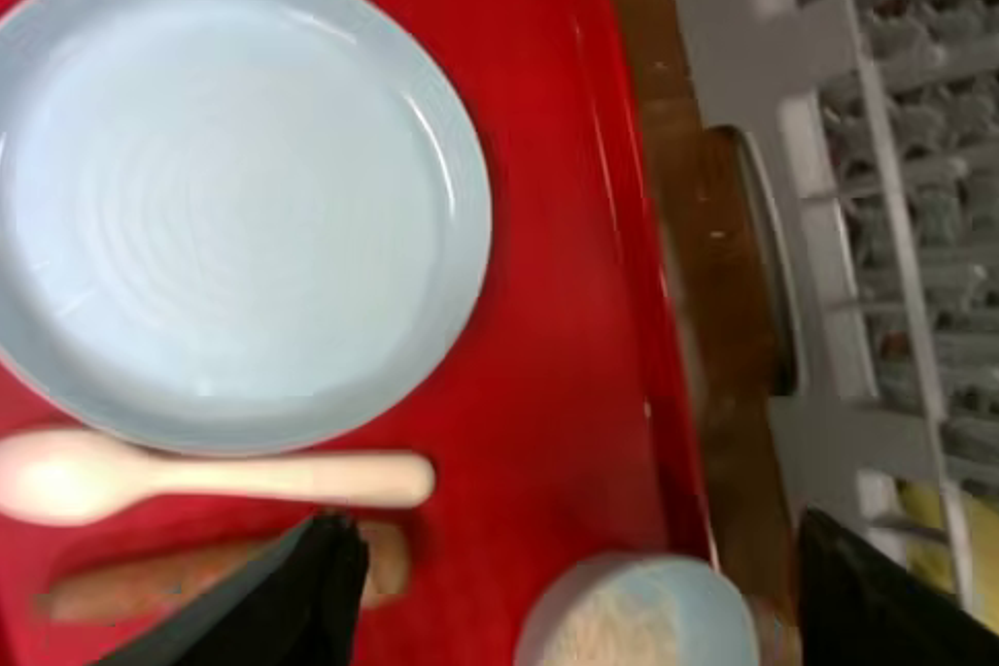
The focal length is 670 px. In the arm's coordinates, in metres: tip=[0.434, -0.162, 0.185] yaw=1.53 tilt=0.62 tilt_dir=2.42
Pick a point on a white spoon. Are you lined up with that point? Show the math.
White spoon: at (56, 477)
Spot straight below the gripper: (380, 394)
Offset right in the image ≈ -0.107 m
Offset up in the image ≈ -0.025 m
Image right, in the arm's axes = (cos(yaw), sin(yaw)) = (cos(1.53), sin(1.53)) = (0.041, 0.999)
Image up, in the arm's axes = (-sin(yaw), cos(yaw)) = (-0.999, 0.041)
Move = offset right × image right + offset up × image up = -0.107 × (0.041, 0.999) + (-0.025) × (-0.999, 0.041) = (0.021, -0.108) m
New position = tip + move = (0.434, -0.162) + (0.021, -0.108) = (0.455, -0.270) m
Distance to move = √(0.021² + (-0.108)²) = 0.110 m
Lined up (within 0.02 m)? 0.110 ≥ 0.02, so no
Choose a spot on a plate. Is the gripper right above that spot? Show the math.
Plate: at (209, 182)
Spot straight below the gripper: (380, 394)
Offset right in the image ≈ -0.063 m
Offset up in the image ≈ 0.080 m
Image right, in the arm's axes = (cos(yaw), sin(yaw)) = (cos(1.53), sin(1.53)) = (0.041, 0.999)
Image up, in the arm's axes = (-sin(yaw), cos(yaw)) = (-0.999, 0.041)
Move = offset right × image right + offset up × image up = -0.063 × (0.041, 0.999) + 0.080 × (-0.999, 0.041) = (-0.083, -0.060) m
New position = tip + move = (0.434, -0.162) + (-0.083, -0.060) = (0.351, -0.222) m
Distance to move = √((-0.083)² + (-0.060)²) = 0.102 m
Lined up (within 0.02 m)? 0.102 ≥ 0.02, so no
